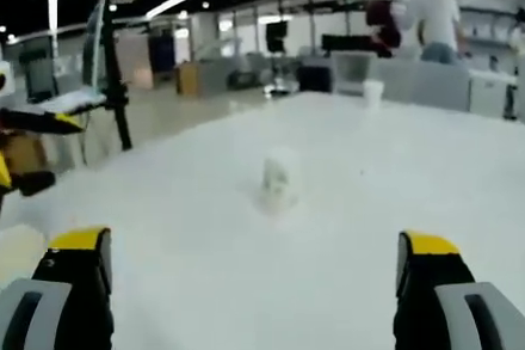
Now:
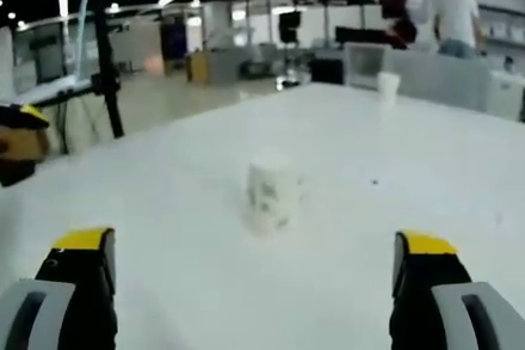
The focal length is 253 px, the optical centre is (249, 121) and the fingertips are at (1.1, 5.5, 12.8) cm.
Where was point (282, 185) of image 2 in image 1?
[281, 190]
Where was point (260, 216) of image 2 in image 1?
[261, 220]
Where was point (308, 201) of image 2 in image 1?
[304, 203]
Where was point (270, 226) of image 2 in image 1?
[270, 229]
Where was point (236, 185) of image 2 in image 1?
[239, 191]
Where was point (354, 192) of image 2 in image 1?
[347, 194]
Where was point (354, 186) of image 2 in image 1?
[347, 188]
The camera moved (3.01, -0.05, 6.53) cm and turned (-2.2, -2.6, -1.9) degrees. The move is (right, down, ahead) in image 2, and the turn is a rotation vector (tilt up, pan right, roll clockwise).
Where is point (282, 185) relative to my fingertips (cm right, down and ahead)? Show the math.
In image 1: (281, 190)
Lens distortion: small
With the camera's turn undone = (281, 190) rotated by (2.2, 2.6, 1.9) degrees = (290, 181)
Disparity in x = 290 - 282 = 8 px, too small to triangulate
Estimated depth: about 23.4 cm
Right of the camera: about 3.1 cm
Down from the camera: about 6.1 cm
From the fingertips = (right, down, depth) - fingertips = (3.1, 6.1, 23.4) - (1.1, 5.5, 12.8) = (2.0, 0.6, 10.6) cm
Would the fingertips close on that exact spot? no
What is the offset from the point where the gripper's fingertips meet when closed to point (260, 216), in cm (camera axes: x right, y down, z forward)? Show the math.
In image 1: (261, 220)
Lens distortion: small
With the camera's turn undone = (261, 220) rotated by (2.2, 2.6, 1.9) degrees = (269, 210)
Disparity in x = 269 - 260 = 9 px, too small to triangulate
Estimated depth: about 24.6 cm
Right of the camera: about 1.1 cm
Down from the camera: about 9.7 cm
From the fingertips = (right, down, depth) - fingertips = (1.1, 9.7, 24.6) - (1.1, 5.5, 12.8) = (0.0, 4.2, 11.8) cm
Would the fingertips close on that exact spot? no
